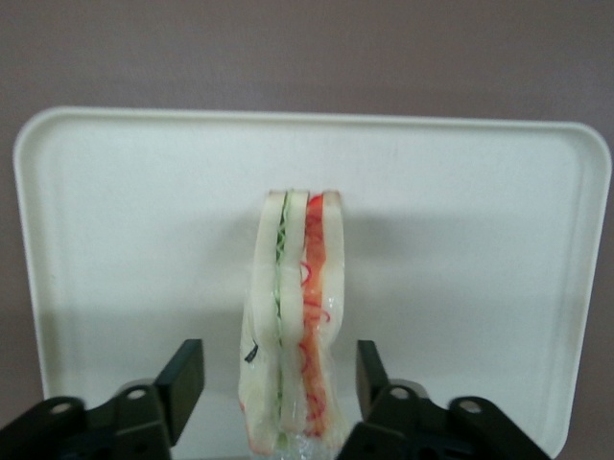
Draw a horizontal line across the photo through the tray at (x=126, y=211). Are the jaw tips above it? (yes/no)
No
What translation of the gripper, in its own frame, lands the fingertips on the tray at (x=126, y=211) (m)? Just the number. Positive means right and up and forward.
(-0.103, 0.055, 0.081)
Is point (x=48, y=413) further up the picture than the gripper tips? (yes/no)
No
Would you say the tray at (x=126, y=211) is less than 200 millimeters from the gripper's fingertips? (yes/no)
Yes
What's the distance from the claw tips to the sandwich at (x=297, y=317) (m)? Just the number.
0.027
